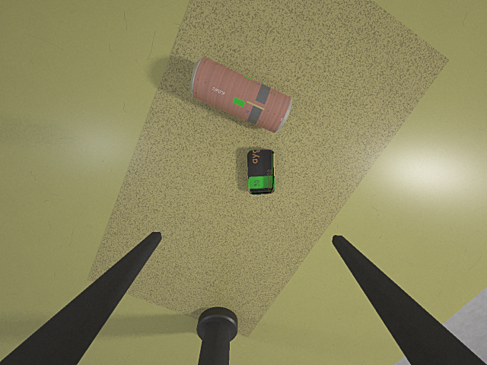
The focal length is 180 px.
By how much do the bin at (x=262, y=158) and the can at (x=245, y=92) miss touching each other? roughly 2.8 cm
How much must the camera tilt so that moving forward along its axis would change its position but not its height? roughly 74°
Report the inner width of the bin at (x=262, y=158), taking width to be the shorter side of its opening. roughly 4.2 cm
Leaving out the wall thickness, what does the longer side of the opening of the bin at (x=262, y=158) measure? roughly 7.2 cm
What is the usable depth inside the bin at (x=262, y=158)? roughly 1.3 cm
